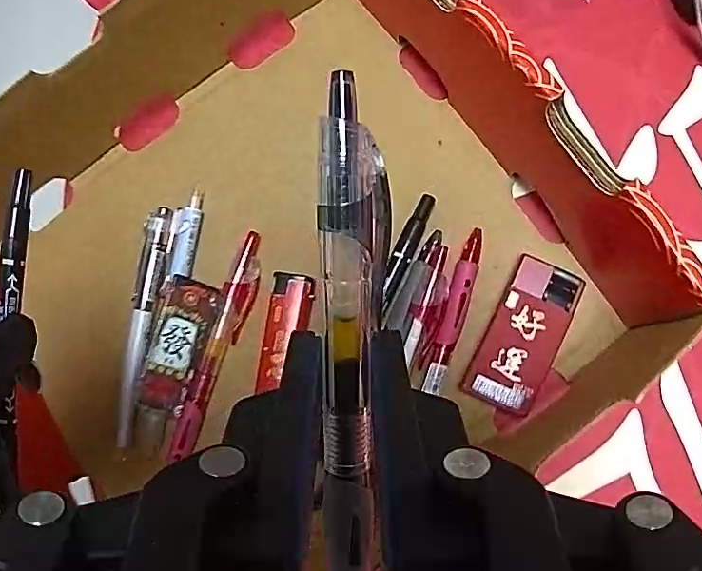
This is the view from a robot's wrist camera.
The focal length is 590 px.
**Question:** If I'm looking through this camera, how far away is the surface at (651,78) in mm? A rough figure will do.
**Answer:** 274 mm

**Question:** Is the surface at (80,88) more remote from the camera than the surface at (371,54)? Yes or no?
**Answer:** no

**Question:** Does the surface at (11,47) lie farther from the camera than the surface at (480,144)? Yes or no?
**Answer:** yes

